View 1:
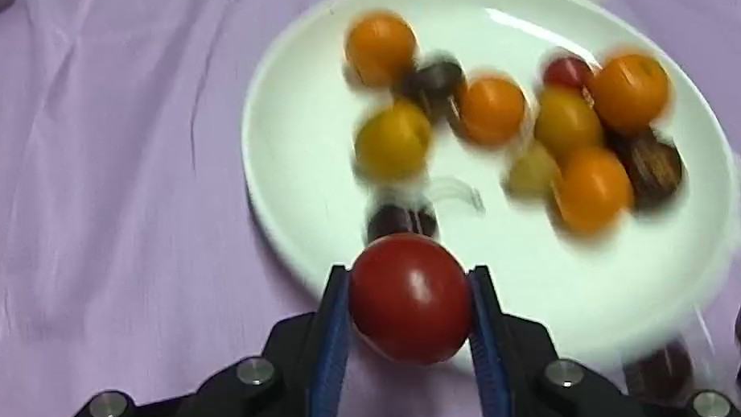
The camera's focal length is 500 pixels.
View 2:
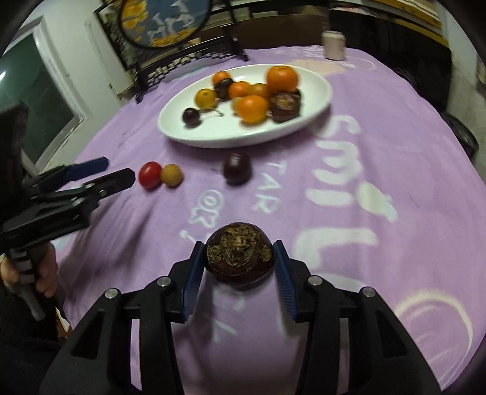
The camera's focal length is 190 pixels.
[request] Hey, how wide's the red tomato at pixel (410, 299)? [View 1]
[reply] I'd estimate 0.028 m.
